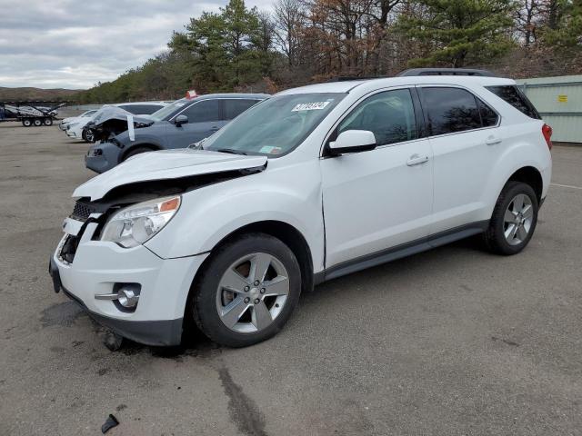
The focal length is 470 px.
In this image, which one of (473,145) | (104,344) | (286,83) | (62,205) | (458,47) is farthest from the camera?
(286,83)

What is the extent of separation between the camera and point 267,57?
4731cm

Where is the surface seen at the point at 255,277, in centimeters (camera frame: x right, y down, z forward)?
(-23, 39, 308)

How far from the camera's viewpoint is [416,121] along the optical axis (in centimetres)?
395

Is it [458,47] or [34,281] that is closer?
[34,281]

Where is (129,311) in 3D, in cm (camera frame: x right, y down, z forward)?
(-95, 55, 280)

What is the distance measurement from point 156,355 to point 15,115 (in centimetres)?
4826

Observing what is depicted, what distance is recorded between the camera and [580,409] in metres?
2.45

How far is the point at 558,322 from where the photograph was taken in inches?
134

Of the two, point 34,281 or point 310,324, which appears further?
point 34,281

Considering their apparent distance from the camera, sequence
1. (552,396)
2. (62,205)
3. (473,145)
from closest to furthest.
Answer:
(552,396) < (473,145) < (62,205)

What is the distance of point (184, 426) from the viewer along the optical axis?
7.91 feet

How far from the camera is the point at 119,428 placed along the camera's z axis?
7.91 feet

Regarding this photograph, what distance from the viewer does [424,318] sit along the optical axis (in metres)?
3.53

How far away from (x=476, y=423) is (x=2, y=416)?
8.07ft

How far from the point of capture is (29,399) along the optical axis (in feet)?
8.73

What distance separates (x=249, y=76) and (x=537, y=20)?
25.5 metres

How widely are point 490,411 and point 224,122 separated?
26.5 ft

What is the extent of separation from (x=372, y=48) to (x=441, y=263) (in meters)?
30.3

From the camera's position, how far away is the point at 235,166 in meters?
3.04

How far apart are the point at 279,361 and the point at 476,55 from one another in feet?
83.4

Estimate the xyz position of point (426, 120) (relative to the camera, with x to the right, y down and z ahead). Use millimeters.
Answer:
(1150, -827, 4016)

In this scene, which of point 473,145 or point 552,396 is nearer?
point 552,396
